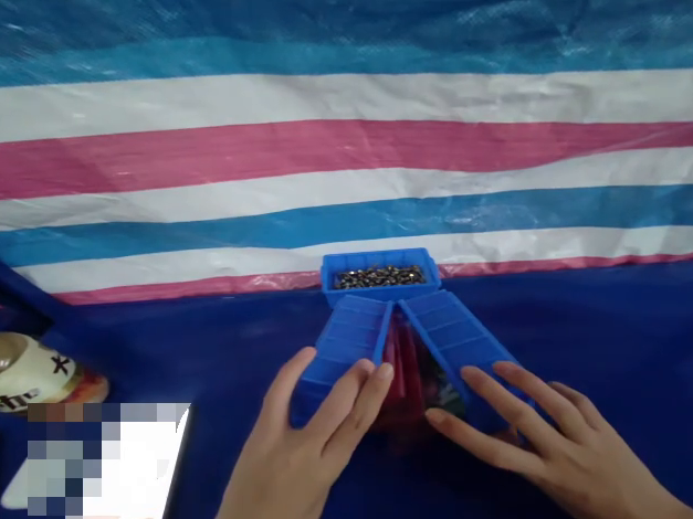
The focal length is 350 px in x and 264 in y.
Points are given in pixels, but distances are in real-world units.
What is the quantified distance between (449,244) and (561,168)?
0.184 m

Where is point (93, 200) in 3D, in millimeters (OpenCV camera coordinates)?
(-273, -84, 389)

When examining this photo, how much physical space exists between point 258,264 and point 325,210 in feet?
0.465

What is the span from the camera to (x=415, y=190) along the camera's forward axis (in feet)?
1.480

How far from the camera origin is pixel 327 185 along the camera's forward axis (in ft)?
1.383

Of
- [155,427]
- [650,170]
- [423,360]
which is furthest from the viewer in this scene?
[155,427]

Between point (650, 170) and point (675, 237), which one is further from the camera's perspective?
point (675, 237)

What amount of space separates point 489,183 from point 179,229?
398mm

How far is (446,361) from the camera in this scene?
0.864 ft

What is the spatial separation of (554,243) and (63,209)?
0.623 m

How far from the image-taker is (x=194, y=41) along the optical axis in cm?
30.6

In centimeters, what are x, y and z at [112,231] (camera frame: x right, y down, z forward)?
(-28.5, -4.5, 43.6)

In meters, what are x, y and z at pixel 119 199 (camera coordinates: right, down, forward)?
(-0.247, -0.086, 0.391)

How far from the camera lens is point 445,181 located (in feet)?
1.411

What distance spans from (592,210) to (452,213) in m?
0.187

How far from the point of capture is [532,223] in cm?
48.4

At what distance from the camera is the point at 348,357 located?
10.51 inches

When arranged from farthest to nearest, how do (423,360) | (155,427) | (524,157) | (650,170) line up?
(155,427), (650,170), (524,157), (423,360)

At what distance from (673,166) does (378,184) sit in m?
0.359

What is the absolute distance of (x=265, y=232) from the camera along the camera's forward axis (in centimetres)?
46.3

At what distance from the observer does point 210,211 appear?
42.2 cm

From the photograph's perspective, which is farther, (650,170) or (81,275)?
(81,275)
